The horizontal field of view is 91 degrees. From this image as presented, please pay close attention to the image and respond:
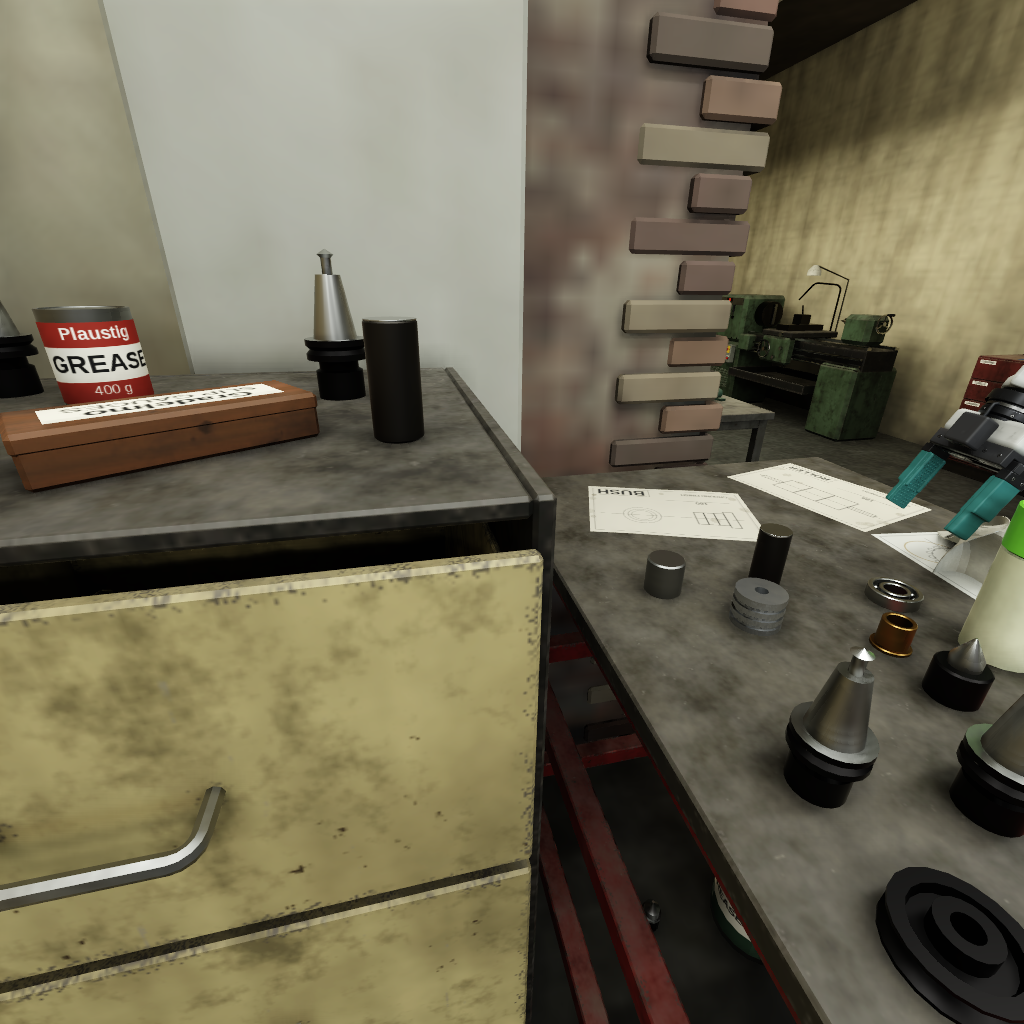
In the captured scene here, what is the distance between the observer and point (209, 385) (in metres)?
0.600

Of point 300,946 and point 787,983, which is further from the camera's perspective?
point 300,946

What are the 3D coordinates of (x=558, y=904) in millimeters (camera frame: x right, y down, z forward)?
(98, 828, 1067)

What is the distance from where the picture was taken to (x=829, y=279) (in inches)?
225.93

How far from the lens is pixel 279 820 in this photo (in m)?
0.336

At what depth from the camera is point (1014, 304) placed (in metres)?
4.071

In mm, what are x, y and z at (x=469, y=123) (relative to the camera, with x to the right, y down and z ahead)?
(-54, -495, 645)

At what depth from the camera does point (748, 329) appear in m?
6.080

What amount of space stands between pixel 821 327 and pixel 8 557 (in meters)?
6.631

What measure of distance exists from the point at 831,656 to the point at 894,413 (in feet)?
19.248

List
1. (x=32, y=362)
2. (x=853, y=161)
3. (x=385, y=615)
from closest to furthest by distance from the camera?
(x=385, y=615), (x=32, y=362), (x=853, y=161)

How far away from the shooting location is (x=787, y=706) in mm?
507

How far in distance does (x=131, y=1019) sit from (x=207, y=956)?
0.086 meters

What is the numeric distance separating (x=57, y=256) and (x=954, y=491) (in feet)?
16.579

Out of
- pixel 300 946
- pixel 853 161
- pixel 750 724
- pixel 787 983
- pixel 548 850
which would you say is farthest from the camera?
pixel 853 161

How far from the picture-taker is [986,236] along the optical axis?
421.8 centimetres

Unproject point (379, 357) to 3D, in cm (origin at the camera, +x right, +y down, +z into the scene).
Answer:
(-9.6, -11.2, 36.5)

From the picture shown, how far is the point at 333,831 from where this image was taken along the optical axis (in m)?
0.352

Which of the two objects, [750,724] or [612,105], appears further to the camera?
[612,105]

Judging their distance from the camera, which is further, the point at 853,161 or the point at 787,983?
the point at 853,161

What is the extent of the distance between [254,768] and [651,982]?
2.067 feet

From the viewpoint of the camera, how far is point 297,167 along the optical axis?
2.047 ft

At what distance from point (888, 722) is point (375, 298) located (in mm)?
776
